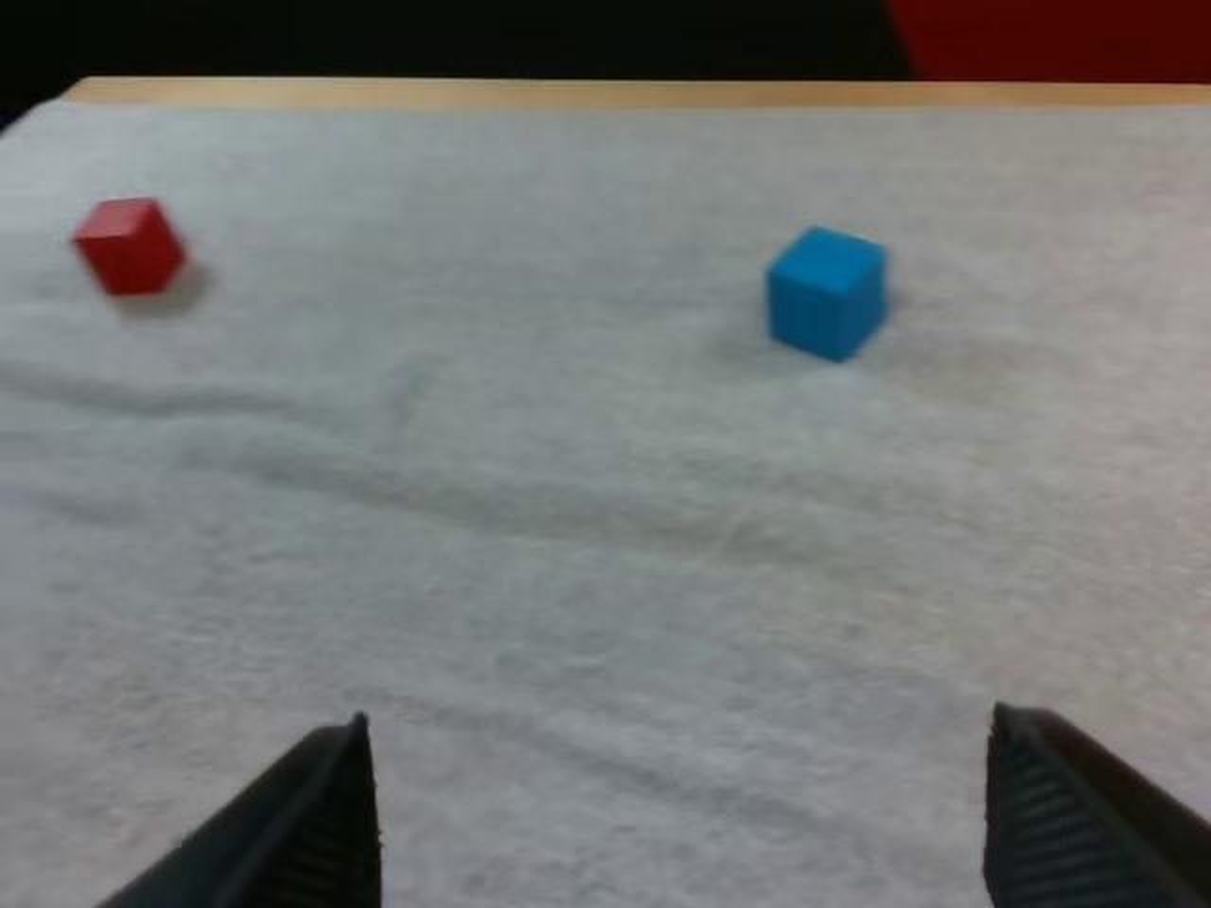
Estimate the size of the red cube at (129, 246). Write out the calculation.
Actual size: about 5.8 cm
Edges: (104, 203), (155, 291)
Size in pixels = sqrt((155 - 104)^2 + (291 - 203)^2) = 102 px
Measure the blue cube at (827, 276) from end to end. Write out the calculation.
Actual size: about 5.7 cm
Edges: (824, 356), (829, 231)
Size in pixels = sqrt((829 - 824)^2 + (356 - 231)^2) = 125 px
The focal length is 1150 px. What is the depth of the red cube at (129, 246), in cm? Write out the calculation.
Depth = focal length * actual size / size in pixels = 1150 * 5.8 / 102 = 65.4 cm
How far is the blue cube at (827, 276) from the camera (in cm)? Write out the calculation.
Depth = focal length * actual size / size in pixels = 1150 * 5.7 / 125 = 52.4 cm
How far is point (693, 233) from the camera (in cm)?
61.3
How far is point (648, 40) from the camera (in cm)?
101.9
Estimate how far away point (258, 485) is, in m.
0.524
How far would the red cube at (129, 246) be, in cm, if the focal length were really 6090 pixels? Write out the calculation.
Depth = focal length * actual size / size in pixels = 6090 * 5.8 / 102 = 346.3 cm
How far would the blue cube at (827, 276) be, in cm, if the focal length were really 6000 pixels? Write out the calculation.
Depth = focal length * actual size / size in pixels = 6000 * 5.7 / 125 = 273.6 cm
